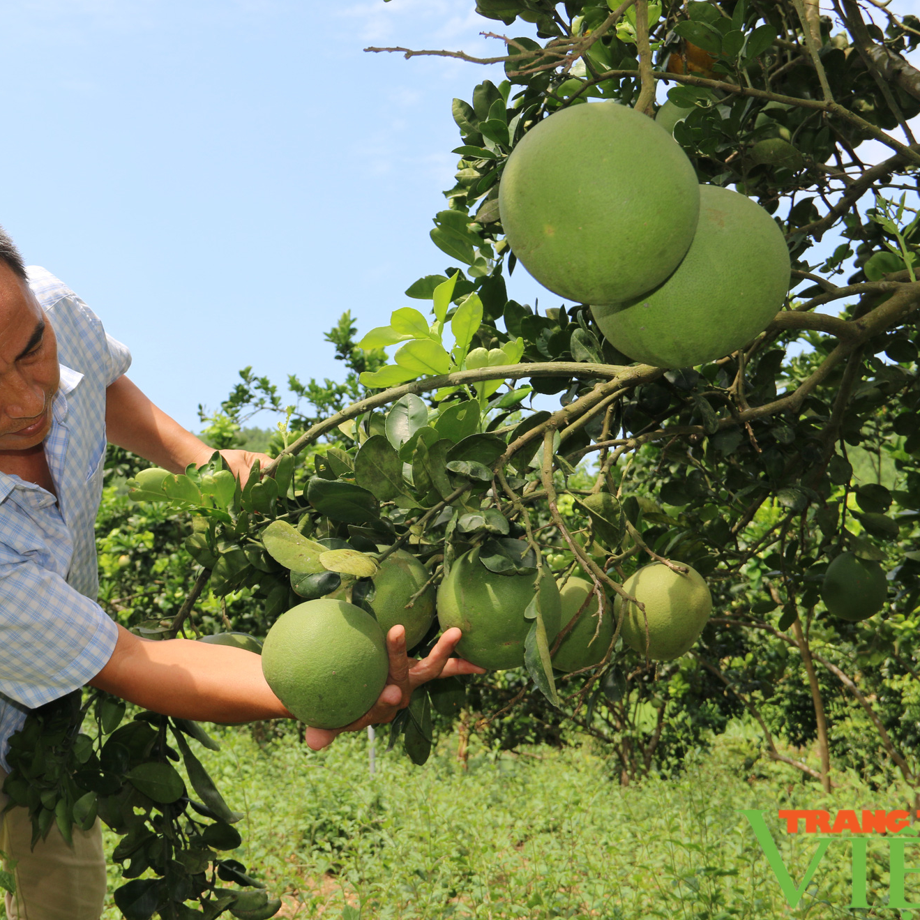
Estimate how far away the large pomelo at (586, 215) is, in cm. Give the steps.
Endpoints: (599, 102), (599, 304)
Actual size ≈ 18.6 cm
Size in the image = 304 − 102 = 202 px
Focal length ≈ 990 px
Depth = focal length × actual size ÷ size in the image = 990 × 18.6 ÷ 202 = 91.2 cm
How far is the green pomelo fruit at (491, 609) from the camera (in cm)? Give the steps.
Endpoints: (436, 609), (560, 609)
Actual size ≈ 14.7 cm
Size in the image = 560 − 436 = 124 px
Depth = focal length × actual size ÷ size in the image = 990 × 14.7 ÷ 124 = 117.4 cm
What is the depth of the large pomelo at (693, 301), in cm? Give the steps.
Endpoints: (763, 208), (631, 358)
Actual size ≈ 20.0 cm
Size in the image = √((763 − 631)² + (358 − 208)²) = 200 px
Depth = focal length × actual size ÷ size in the image = 990 × 20.0 ÷ 200 = 99.0 cm
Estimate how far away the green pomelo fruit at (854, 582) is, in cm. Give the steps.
Endpoints: (851, 552), (851, 620)
Actual size ≈ 14.1 cm
Size in the image = 620 − 552 = 68 px
Depth = focal length × actual size ÷ size in the image = 990 × 14.1 ÷ 68 = 205.3 cm
